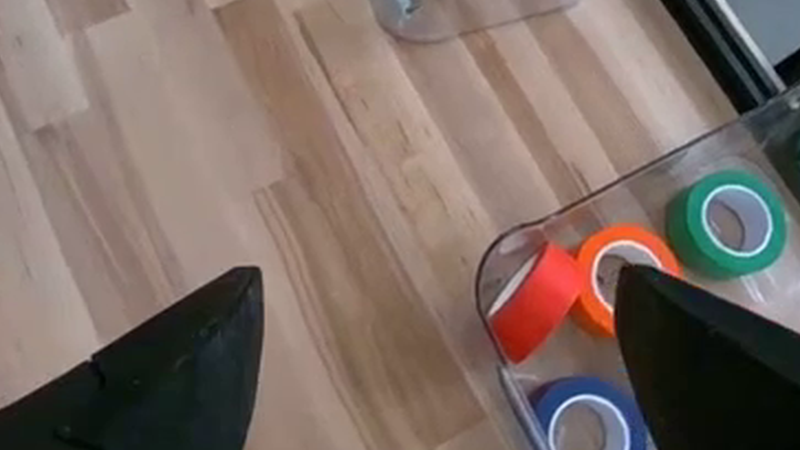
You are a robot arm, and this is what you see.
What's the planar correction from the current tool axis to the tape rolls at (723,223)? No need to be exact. right by 0.19 m; down by 0.12 m
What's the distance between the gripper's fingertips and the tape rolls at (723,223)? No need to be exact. 0.36 m
